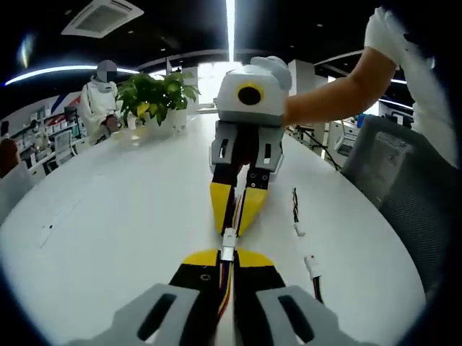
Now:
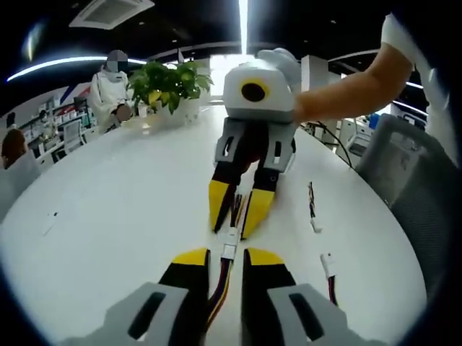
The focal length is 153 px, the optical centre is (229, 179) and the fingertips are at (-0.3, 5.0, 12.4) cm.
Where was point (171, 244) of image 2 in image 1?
[169, 250]
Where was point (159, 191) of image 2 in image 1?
[151, 201]
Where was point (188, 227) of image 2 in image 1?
[183, 233]
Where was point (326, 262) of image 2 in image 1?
[310, 264]
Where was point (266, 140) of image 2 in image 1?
[257, 142]
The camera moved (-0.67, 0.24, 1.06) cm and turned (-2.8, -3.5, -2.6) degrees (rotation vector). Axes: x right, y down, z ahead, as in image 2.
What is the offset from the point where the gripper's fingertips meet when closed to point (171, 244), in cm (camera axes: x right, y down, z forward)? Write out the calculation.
Match in image 1: (169, 250)
Lens distortion: too large to triangulate
Estimated depth ≈ 13.0 cm
Right of the camera ≈ -5.6 cm
Down from the camera ≈ 6.3 cm
From the fingertips = (right, down, depth) − fingertips = (-5.6, 6.3, 13.0) − (-0.3, 5.0, 12.4) = (-5.3, 1.3, 0.6) cm
Between the fingers? no
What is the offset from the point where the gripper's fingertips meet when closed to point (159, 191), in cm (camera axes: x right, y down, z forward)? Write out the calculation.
Match in image 1: (151, 201)
Lens distortion: small
With the camera's turn undone = (151, 201) rotated by (2.8, 3.5, 2.6) degrees = (162, 190)
Shift in x = 162 − 159 = 3 px, too small to triangulate
Estimated depth ≈ 20.5 cm
Right of the camera ≈ -10.2 cm
Down from the camera ≈ 1.7 cm
From the fingertips = (right, down, depth) − fingertips = (-10.2, 1.7, 20.5) − (-0.3, 5.0, 12.4) = (-9.9, -3.3, 8.1) cm
Between the fingers? no
